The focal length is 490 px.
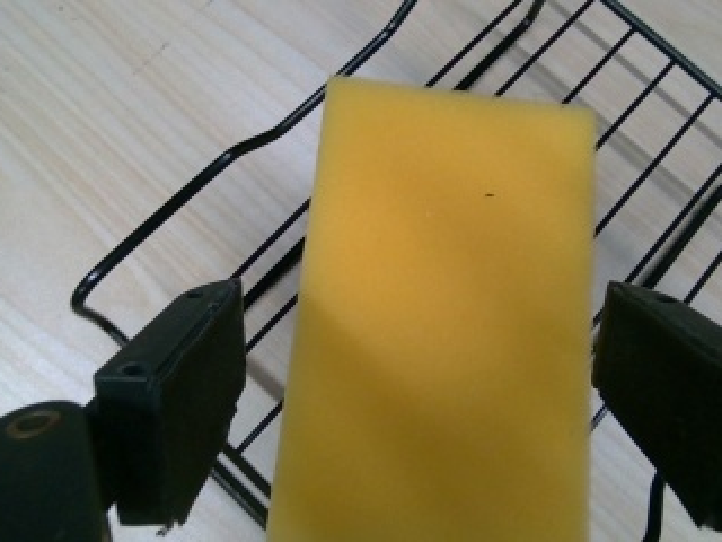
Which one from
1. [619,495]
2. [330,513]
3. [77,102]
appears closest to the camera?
[330,513]

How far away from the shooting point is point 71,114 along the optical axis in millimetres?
187

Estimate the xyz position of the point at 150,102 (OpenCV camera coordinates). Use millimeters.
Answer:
(-81, -64, 188)

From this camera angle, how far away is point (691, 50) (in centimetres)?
19.9

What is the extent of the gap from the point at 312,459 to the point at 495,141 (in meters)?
0.084

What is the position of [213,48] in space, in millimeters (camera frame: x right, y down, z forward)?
(-58, -87, 193)

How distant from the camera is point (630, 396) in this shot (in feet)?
0.275

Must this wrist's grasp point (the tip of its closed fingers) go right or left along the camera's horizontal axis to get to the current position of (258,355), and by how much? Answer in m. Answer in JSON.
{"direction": "left", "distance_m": 0.047}

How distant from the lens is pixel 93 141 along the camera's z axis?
0.606 feet

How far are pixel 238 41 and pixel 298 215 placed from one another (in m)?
0.076

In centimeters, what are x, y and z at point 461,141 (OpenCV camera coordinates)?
(2.4, -3.1, 11.6)

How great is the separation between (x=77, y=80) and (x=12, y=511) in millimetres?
187

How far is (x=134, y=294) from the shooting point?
0.175 meters

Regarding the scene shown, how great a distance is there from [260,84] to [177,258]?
2.93 inches

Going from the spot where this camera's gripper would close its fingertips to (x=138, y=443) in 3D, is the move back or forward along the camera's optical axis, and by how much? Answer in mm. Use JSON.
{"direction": "back", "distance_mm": 49}

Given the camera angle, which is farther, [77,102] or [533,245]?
[77,102]

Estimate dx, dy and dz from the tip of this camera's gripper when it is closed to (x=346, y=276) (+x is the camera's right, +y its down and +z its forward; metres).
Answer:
(-0.014, -0.007, -0.001)

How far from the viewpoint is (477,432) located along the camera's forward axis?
104 millimetres

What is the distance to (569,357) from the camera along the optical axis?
0.305 feet

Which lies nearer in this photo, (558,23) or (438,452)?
(438,452)

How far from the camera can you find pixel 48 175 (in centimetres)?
18.2

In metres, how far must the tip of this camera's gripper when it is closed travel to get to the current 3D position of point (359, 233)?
0.021

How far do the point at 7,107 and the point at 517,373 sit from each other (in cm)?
20.4

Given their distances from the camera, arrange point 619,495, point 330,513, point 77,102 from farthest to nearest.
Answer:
point 77,102
point 619,495
point 330,513

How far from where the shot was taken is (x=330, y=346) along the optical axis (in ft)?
0.354

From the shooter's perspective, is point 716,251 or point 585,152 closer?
point 585,152

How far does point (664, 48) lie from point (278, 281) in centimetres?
17.7
